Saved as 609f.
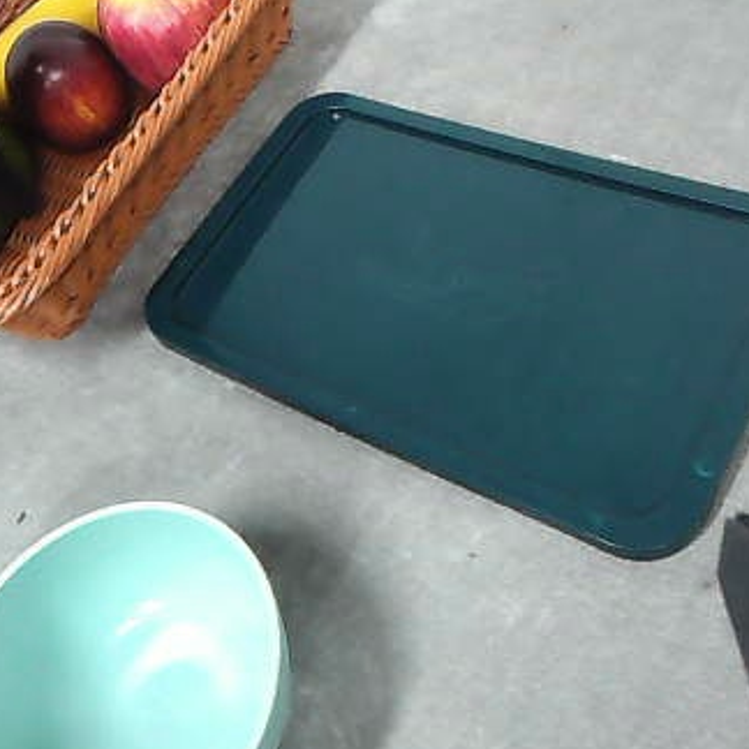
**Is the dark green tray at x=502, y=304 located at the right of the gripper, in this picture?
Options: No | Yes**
Yes

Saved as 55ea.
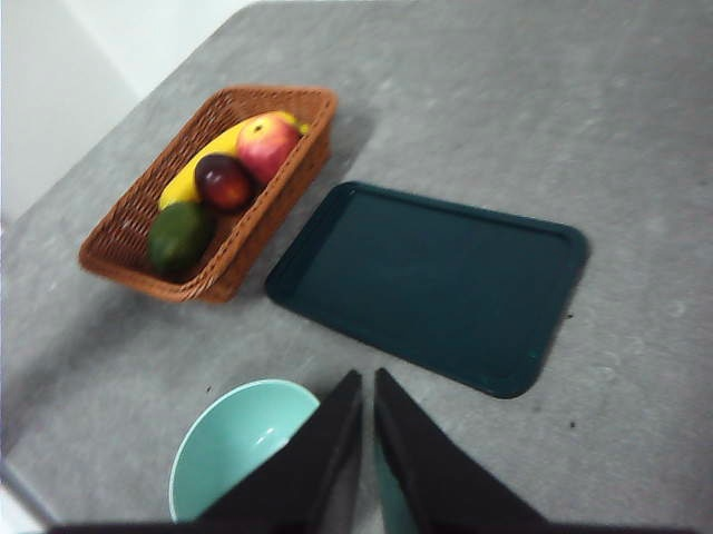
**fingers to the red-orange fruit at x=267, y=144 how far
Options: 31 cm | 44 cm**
44 cm

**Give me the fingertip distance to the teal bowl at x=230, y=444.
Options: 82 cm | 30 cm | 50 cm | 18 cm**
30 cm

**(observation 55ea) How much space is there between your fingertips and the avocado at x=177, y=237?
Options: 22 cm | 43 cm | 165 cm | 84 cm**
43 cm

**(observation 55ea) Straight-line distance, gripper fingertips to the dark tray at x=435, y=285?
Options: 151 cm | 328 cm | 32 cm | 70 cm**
32 cm

